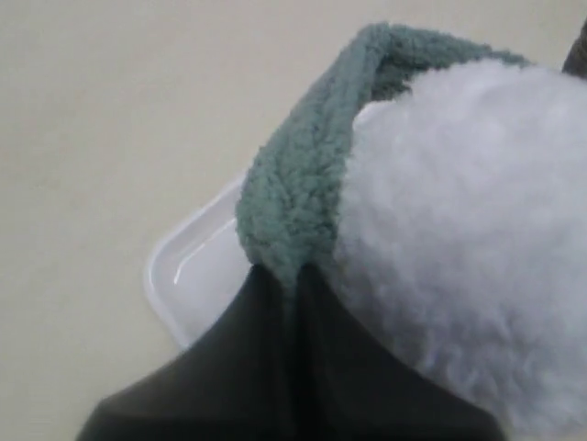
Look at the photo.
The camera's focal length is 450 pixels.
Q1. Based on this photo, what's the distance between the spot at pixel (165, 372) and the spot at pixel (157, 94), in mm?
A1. Around 291 millimetres.

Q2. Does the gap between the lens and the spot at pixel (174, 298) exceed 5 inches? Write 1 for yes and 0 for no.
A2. 1

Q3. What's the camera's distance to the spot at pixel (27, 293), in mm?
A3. Approximately 305 millimetres.

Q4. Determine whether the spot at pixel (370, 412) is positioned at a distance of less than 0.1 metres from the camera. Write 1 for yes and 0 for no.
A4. 1

